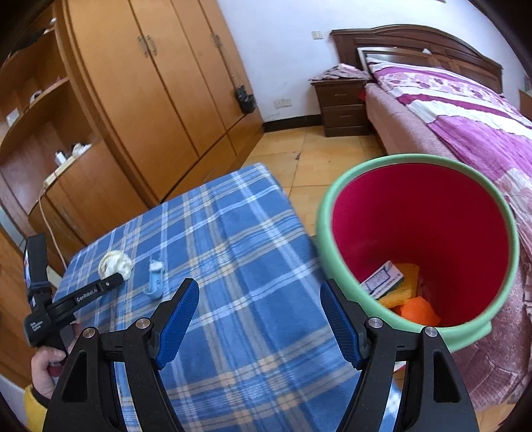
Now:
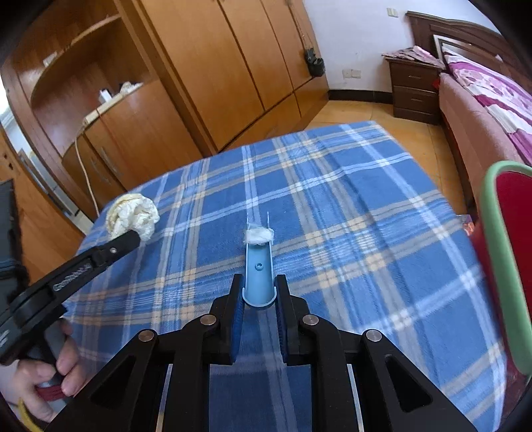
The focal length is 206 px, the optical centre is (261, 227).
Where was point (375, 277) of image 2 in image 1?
[226, 279]
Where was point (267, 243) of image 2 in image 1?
[160, 269]
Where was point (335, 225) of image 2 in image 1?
[207, 251]
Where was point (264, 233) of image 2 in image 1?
[158, 264]
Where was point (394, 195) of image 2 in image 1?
[249, 223]
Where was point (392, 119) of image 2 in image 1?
[323, 140]
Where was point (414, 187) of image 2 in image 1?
[268, 212]
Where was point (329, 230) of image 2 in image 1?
[202, 255]
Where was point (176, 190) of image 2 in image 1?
[121, 241]
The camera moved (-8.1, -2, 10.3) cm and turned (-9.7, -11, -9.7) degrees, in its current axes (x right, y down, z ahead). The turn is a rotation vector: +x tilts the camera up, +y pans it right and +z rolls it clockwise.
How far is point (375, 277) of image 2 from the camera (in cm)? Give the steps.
Match in image 1: (226, 279)
Lens distortion: too large to triangulate
Estimated depth ~ 12.4 cm
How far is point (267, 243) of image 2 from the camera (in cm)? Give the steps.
Match in image 1: (160, 269)
Lens distortion: too large to triangulate
Estimated depth ~ 13.9 cm
